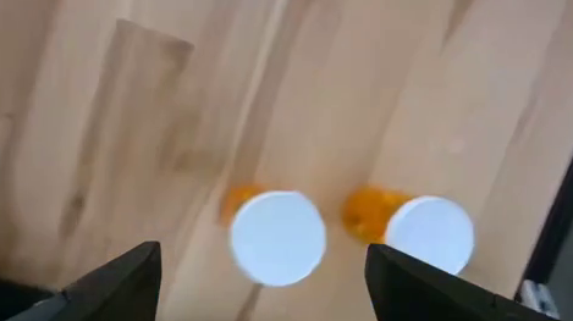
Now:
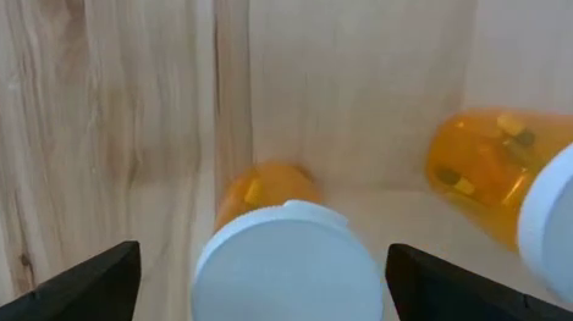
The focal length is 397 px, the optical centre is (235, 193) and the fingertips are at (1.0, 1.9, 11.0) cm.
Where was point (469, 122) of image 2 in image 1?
[371, 194]
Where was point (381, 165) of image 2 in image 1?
[320, 205]
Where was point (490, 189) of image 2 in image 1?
[374, 230]
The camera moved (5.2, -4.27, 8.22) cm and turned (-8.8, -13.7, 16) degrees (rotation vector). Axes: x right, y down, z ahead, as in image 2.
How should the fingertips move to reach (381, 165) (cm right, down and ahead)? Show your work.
In image 1: (320, 205)
Lens distortion: small
With the camera's turn undone = (320, 205) rotated by (8.8, 13.7, -16) degrees = (418, 102)
Disparity in y = 102 − 165 = -63 px
Pixels from centre = 102 − 193 = -91 px
Depth = (focal length × move down − pixels from centre × move ahead) / disparity = (397 × (-4.27) − (-91) × 8.22) / (-63) = (-1695.19 − (-748.02)) / (-63) = -947.17 / (-63) = 15.0 cm
Right of the camera = (x − centre x) × depth / focal length = (381 − 235) × 15.0 / 397 = 5.5 cm
Down from the camera = (y − centre y) × depth / focal length = (165 − 193) × 15.0 / 397 = -1.1 cm
From the fingertips = (right, down, depth) − fingertips = (5.5, -1.1, 15.0) − (1.0, 1.9, 11.0) = (4.5, -3.0, 4.0) cm
Between the fingers? no
